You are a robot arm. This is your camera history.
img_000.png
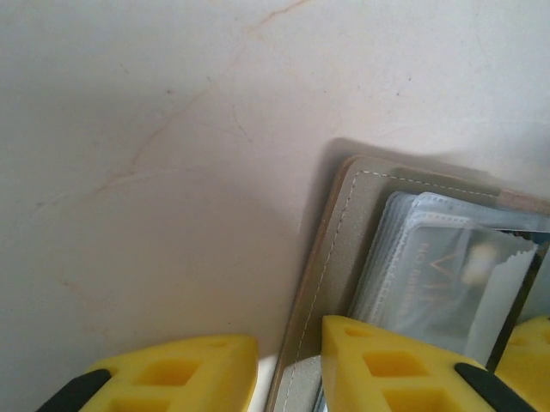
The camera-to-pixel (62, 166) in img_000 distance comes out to 2.4 inches.
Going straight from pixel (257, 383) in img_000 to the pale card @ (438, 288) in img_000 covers 2.4 inches.
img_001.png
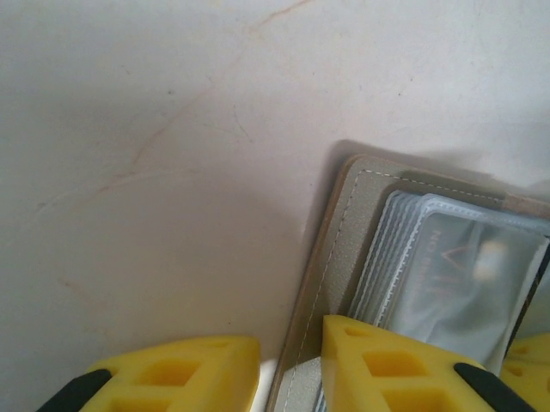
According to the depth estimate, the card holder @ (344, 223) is 3.3 inches from the camera.
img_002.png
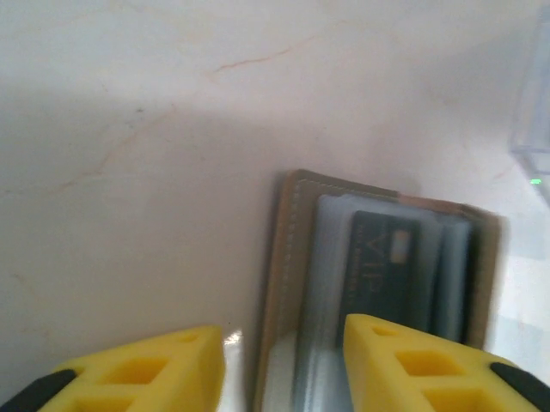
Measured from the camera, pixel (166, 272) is 3.0 inches away.
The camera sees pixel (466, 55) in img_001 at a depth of 3.4 inches.
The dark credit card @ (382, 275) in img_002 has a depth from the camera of 4.1 inches.
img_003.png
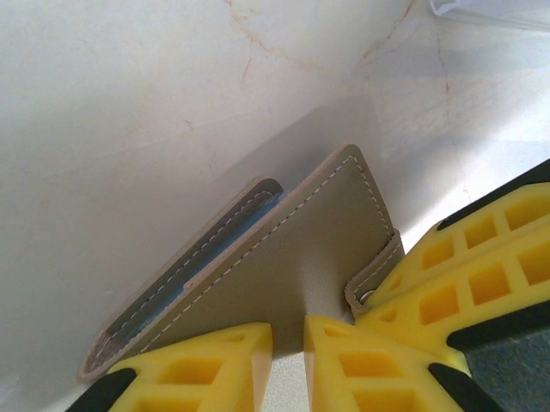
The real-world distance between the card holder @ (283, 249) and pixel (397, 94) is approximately 2.7 inches.
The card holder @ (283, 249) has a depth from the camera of 3.3 inches.
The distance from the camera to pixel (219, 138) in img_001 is 2.7 inches.
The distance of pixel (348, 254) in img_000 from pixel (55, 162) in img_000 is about 2.8 inches.
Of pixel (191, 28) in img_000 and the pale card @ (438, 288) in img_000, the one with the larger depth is the pale card @ (438, 288) in img_000.
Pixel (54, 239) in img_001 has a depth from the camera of 2.5 inches.
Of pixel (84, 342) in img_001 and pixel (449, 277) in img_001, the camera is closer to pixel (84, 342) in img_001.
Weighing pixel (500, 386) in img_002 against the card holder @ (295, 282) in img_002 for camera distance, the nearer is pixel (500, 386) in img_002.
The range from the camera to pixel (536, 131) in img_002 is 7.8 inches.
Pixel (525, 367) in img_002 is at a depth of 8.8 inches.
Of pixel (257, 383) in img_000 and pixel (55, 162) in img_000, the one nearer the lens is pixel (55, 162) in img_000.
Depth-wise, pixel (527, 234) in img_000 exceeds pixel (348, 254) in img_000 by 0.9 inches.
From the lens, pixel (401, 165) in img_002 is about 4.9 inches away.
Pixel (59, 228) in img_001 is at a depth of 2.5 inches.
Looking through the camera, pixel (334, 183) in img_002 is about 4.1 inches away.
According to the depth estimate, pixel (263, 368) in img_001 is 3.5 inches from the camera.
